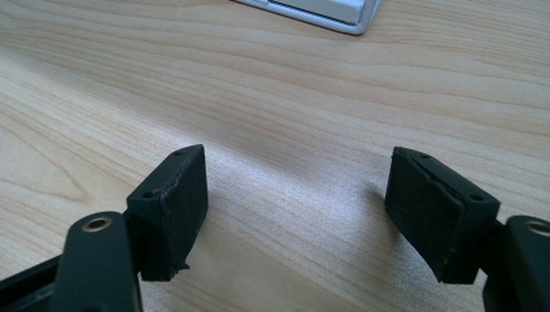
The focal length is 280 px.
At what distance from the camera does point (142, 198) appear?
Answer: 64 mm.
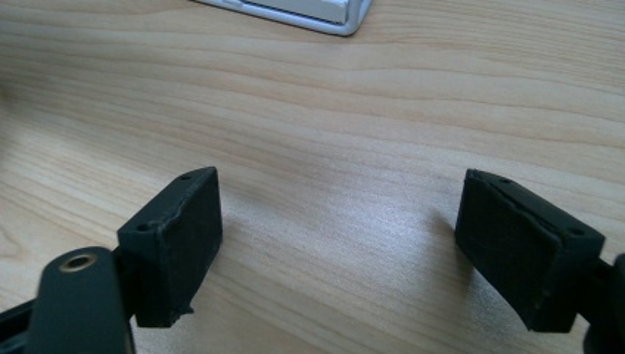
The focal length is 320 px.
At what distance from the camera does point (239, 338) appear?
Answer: 90 mm.
